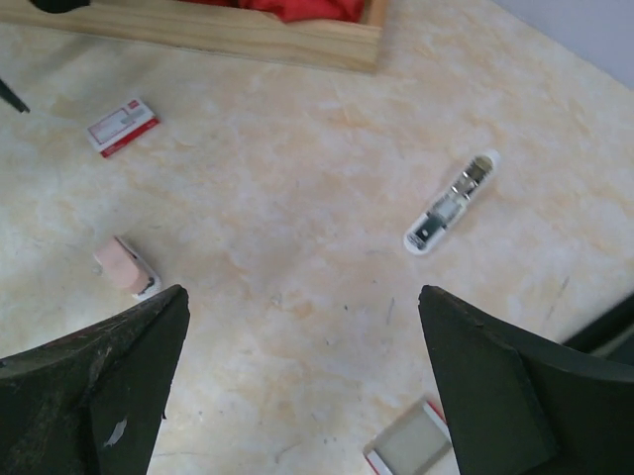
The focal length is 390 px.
end effector lateral offset to the red-and-white box at (133, 119) = left by 19 centimetres
jaw tips to the red-and-white box at (133, 119) forward along the tool axis = 28 centimetres
